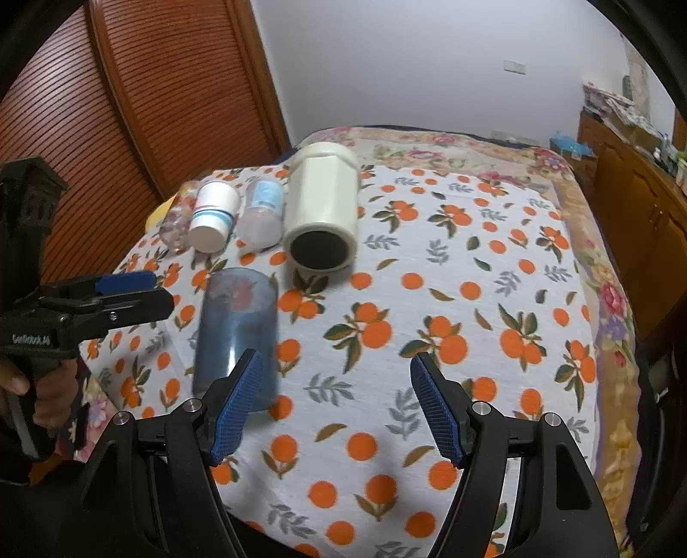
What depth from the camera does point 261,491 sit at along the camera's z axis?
14.3cm

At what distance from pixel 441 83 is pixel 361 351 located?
2.107 metres

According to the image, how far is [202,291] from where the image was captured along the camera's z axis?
11.13 inches

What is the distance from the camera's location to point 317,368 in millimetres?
203

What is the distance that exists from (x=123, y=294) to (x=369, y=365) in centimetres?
17.7

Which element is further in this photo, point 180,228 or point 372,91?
point 372,91

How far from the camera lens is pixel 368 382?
0.189 meters

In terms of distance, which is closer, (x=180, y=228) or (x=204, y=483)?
(x=204, y=483)

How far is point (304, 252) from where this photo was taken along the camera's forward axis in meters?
0.240

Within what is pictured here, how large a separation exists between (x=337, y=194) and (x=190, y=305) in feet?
0.668

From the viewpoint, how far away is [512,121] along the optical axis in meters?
1.395

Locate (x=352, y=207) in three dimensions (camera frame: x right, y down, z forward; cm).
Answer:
(1.6, -7.3, 24.1)

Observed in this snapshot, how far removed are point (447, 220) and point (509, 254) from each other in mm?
85

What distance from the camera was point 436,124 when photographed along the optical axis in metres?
1.707

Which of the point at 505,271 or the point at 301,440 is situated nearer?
the point at 301,440

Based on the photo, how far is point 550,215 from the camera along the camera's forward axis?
0.873 ft

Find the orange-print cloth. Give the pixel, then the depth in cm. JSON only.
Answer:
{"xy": [472, 274], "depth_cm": 23.4}

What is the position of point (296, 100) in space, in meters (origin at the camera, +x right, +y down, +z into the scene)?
(-0.349, -1.653, 1.935)
